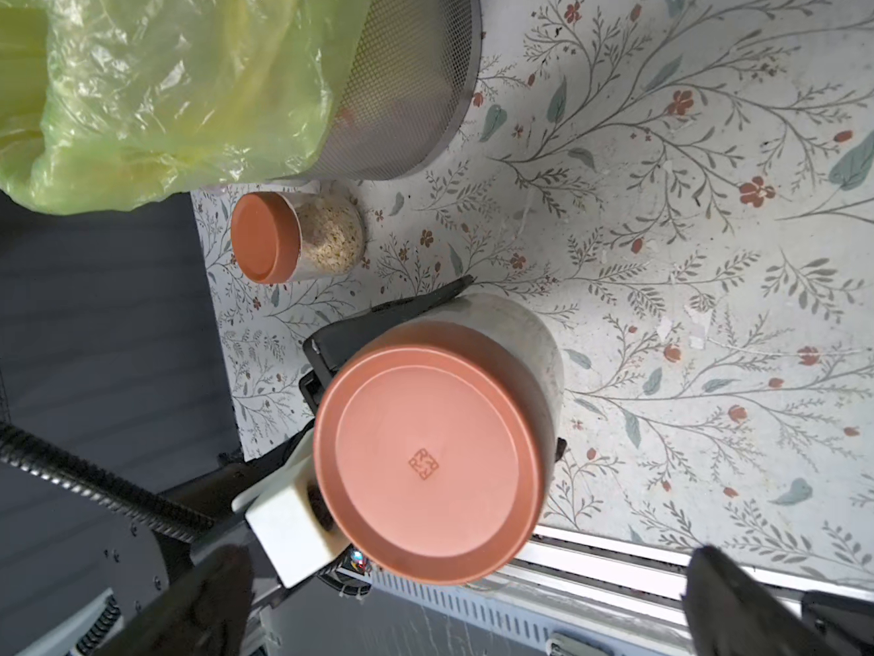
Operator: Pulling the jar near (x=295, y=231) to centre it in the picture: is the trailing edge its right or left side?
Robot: left
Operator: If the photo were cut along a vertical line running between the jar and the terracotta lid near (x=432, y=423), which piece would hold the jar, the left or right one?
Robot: left
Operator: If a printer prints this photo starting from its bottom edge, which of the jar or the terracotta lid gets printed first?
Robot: the terracotta lid
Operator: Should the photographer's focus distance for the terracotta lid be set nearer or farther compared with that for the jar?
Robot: nearer
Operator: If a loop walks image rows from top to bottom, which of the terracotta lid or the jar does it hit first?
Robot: the jar
